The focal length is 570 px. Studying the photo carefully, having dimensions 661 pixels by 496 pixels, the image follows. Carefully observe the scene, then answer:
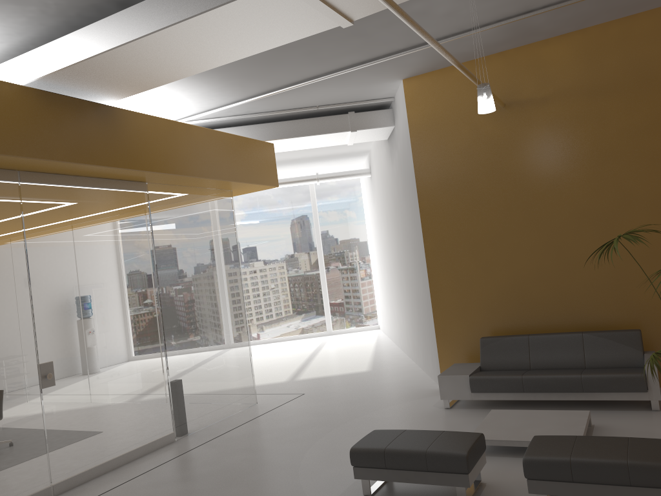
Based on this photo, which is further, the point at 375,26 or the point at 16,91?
the point at 375,26

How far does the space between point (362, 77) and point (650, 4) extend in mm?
3577

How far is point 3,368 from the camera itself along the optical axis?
5.42 m

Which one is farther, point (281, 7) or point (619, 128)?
point (619, 128)

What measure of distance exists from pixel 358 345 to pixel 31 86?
956 cm

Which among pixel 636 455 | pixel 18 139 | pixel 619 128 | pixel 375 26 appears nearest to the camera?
pixel 636 455

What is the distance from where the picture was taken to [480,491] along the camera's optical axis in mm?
4589

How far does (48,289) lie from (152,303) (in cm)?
143

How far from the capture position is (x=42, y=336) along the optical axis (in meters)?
5.81

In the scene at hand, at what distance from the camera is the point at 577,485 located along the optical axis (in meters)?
3.93

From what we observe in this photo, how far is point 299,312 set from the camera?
1622 centimetres

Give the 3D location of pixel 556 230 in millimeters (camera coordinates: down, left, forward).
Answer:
(-221, -2921, 7390)

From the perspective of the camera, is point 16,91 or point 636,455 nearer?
point 636,455

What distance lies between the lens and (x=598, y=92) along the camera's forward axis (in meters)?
7.11

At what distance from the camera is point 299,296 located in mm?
16230

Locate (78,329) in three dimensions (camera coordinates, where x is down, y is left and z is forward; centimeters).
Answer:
(87, 272, 618)

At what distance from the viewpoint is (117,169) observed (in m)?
6.32

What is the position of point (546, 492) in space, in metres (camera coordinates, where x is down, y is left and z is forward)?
(1.72, -1.52, 4.03)

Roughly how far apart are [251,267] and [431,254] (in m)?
8.85

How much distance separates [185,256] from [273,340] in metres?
8.74

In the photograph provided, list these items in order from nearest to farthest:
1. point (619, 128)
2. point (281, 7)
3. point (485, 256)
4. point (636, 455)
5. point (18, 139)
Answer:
1. point (636, 455)
2. point (281, 7)
3. point (18, 139)
4. point (619, 128)
5. point (485, 256)

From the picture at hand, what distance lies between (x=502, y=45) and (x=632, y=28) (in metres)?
1.50

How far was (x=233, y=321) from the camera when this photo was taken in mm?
8459
